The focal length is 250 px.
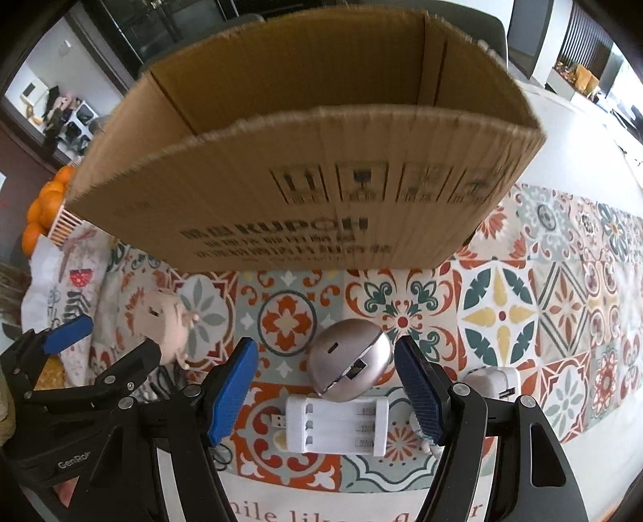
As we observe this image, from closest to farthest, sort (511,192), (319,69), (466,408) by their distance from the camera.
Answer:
(466,408) < (319,69) < (511,192)

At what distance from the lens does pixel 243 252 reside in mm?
156

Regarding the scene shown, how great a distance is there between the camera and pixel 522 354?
156mm

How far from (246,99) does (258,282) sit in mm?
168

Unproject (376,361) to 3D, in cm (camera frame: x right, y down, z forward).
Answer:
(3.3, 5.6, 15.3)

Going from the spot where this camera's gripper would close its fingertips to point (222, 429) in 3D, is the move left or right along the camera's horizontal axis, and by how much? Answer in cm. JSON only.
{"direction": "left", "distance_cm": 3.6}

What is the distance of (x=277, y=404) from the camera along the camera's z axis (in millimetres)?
178

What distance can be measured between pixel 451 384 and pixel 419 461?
135 mm

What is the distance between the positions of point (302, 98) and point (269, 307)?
185 mm

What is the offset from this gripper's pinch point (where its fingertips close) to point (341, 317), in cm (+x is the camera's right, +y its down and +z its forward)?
(1.1, -0.5, 6.0)

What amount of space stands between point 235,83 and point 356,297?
0.21 metres

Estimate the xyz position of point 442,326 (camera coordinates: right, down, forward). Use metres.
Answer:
(0.092, 0.039, 0.176)

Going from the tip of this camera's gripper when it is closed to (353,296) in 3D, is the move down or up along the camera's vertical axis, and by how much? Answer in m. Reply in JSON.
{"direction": "up", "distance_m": 0.020}

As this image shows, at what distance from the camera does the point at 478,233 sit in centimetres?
19.1

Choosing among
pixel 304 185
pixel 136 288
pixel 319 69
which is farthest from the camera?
pixel 136 288

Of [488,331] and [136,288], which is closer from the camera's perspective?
[488,331]

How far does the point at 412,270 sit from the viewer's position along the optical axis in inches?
7.55

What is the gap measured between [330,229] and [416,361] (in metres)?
0.07

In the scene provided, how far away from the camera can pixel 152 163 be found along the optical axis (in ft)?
0.21

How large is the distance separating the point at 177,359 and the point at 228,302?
0.07 meters

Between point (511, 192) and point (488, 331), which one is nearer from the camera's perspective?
point (488, 331)

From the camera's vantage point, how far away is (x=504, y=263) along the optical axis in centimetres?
18.0

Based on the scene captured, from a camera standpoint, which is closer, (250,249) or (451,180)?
(451,180)

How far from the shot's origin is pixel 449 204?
8.6 centimetres

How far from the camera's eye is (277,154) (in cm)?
6.6

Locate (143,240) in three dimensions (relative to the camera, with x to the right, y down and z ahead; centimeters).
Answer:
(-12.4, -2.4, 13.4)

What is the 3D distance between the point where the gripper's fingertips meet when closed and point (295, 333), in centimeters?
6.8
